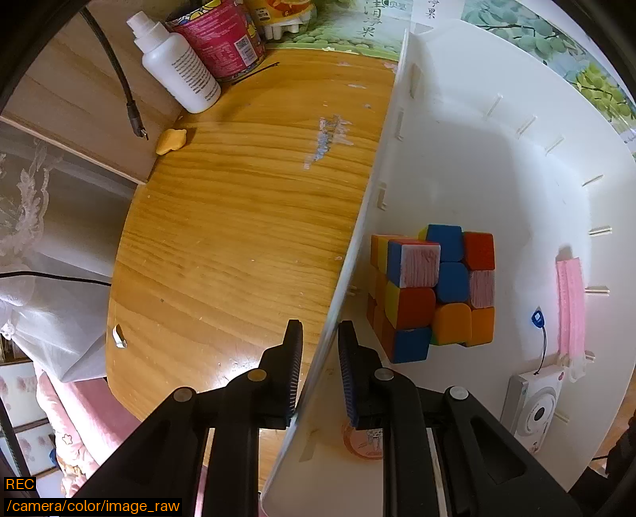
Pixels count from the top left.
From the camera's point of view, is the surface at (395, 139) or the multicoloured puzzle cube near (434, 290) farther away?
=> the surface at (395, 139)
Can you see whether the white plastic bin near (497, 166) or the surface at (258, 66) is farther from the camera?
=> the surface at (258, 66)
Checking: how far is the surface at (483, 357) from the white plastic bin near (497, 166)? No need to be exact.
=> 19 cm
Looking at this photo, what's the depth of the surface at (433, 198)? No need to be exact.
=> 19 cm
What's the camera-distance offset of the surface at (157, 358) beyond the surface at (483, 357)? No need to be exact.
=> 5 cm
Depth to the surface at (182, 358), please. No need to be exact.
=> 22 cm
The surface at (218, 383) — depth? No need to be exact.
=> 21 cm
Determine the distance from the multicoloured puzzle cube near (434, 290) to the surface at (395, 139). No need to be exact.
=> 16 cm
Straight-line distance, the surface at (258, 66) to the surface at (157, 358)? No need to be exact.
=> 39 cm
